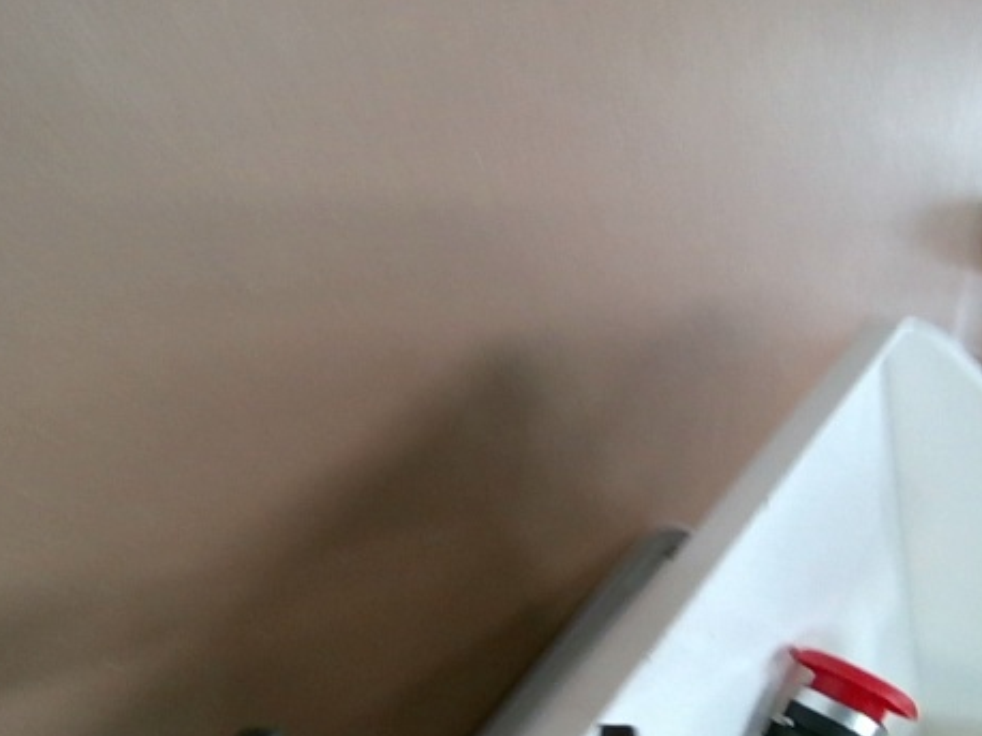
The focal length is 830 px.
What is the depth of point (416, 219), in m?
0.299
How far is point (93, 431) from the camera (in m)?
0.242
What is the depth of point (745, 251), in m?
0.448
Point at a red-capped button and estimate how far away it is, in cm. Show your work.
Position in the image: (839, 679)
Endpoints: (792, 655), (913, 718)
Size in the image = sqrt((913 - 792)^2 + (718 - 655)^2) = 136 px
Real size: about 4.0 cm
Depth = focal length * real size / size in the image = 830 * 4.0 / 136 = 24.4 cm
